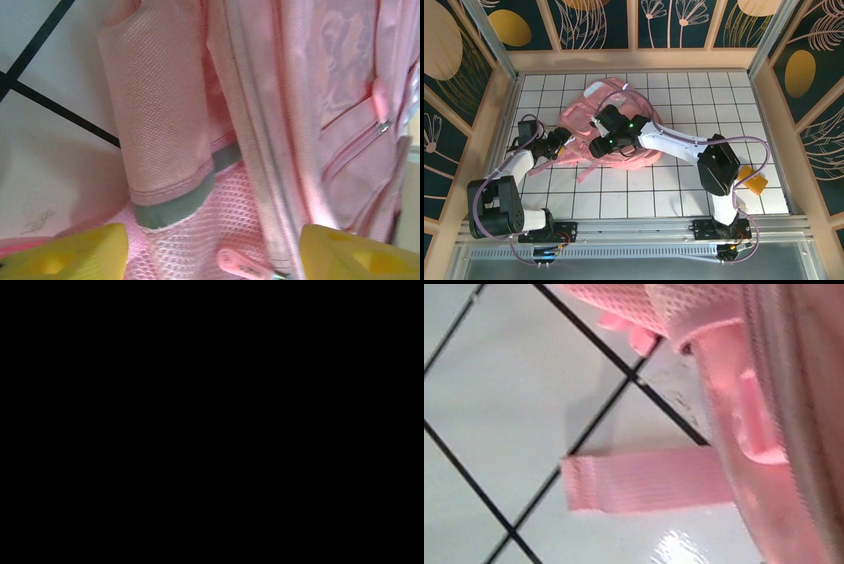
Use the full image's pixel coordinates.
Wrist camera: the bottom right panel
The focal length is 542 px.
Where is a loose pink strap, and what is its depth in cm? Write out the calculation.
Position in the image: (648, 481)
Opposite edges: (644, 451), (648, 511)
Span in the image = √((648 − 644)² + (511 − 451)²) = 60 px
Physical span ≈ 2.6 cm
Depth = focal length × physical span / span in the image = 542 × 2.6 / 60 = 23.5 cm
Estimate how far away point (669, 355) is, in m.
0.24
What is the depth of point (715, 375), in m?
0.18
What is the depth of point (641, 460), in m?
0.24
